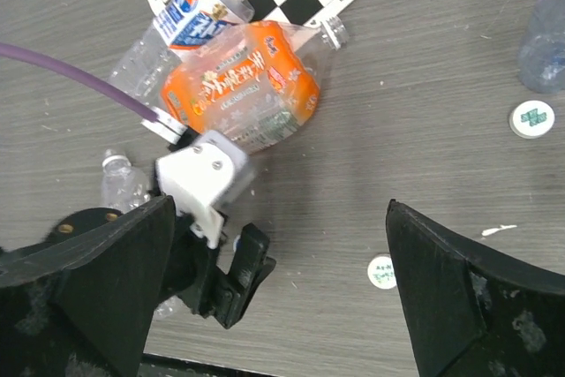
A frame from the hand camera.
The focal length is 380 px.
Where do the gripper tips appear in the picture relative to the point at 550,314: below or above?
above
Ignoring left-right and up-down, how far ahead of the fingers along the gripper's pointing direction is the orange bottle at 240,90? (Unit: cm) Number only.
20.7
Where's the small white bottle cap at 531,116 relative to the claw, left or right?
right
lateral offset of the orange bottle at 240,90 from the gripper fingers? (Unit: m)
left by 0.041
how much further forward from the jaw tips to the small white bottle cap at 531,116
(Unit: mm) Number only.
142
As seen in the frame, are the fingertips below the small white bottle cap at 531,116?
yes
